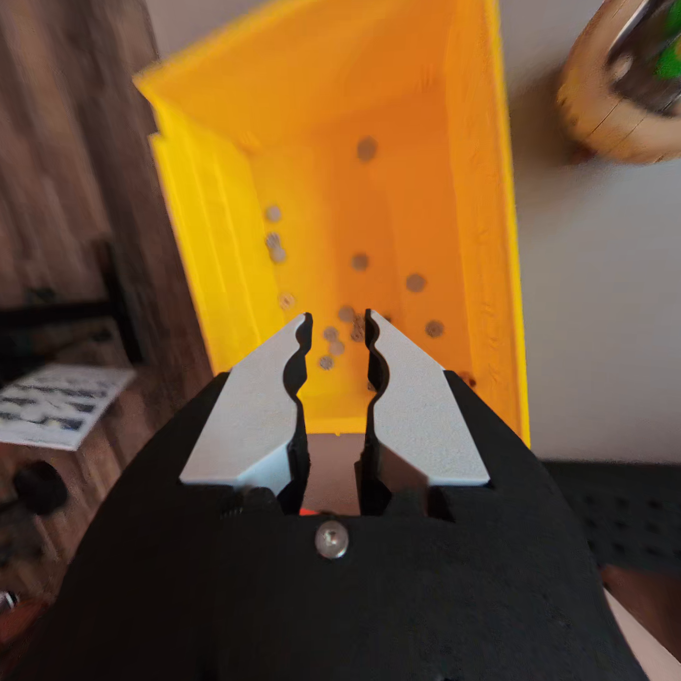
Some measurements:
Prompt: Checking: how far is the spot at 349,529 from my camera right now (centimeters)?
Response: Approximately 5.2 centimeters

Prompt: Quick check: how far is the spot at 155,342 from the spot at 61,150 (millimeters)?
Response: Approximately 902 millimeters

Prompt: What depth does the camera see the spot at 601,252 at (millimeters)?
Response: Approximately 221 millimeters

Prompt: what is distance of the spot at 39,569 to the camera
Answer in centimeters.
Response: Approximately 218.4 centimeters

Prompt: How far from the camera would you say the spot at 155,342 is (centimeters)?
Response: Approximately 133.7 centimeters

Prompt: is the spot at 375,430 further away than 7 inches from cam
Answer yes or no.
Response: No

